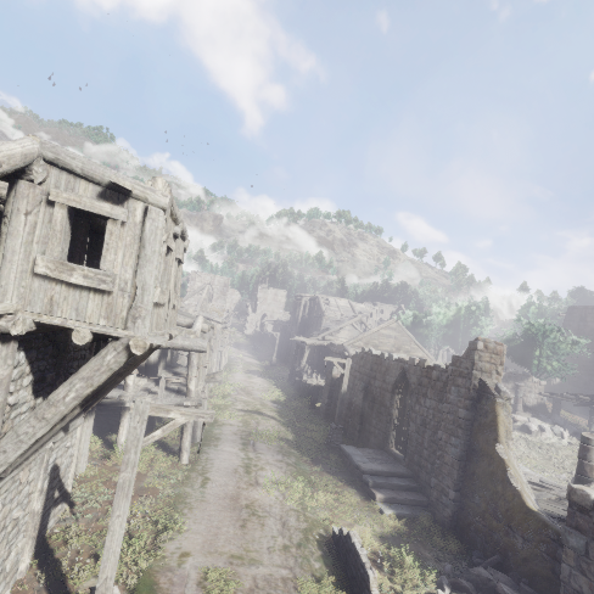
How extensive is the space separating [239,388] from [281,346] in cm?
3045

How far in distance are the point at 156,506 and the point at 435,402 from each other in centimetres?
1123

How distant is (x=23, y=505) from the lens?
8305mm

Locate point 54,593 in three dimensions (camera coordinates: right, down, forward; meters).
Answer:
(-5.17, 6.32, 8.29)

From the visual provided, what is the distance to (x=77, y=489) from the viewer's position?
12.3 meters

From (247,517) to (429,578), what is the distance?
5448 mm

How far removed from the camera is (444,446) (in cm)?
1480

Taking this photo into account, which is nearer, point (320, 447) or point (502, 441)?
point (502, 441)

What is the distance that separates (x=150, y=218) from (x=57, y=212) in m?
1.57

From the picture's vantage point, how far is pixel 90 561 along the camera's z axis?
371 inches

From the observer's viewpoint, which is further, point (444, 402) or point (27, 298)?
point (444, 402)

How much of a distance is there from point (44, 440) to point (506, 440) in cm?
1326

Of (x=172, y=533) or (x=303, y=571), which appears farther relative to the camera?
(x=172, y=533)

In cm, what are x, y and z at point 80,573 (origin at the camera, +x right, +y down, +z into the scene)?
(-491, 630, 885)

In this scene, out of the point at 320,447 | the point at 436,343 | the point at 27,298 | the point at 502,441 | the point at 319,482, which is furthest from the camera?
the point at 436,343

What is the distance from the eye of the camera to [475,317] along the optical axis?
1685 inches

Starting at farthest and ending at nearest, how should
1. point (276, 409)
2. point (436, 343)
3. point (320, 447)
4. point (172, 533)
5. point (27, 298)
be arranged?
point (436, 343) > point (276, 409) > point (320, 447) > point (172, 533) > point (27, 298)

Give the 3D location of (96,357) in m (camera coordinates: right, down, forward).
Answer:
(-3.60, 1.09, 6.98)

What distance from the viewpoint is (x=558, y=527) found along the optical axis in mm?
10458

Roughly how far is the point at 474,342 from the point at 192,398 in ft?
36.1

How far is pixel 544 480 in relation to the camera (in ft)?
54.8

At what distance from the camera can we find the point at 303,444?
20.2 metres

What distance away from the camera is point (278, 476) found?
14.8 metres
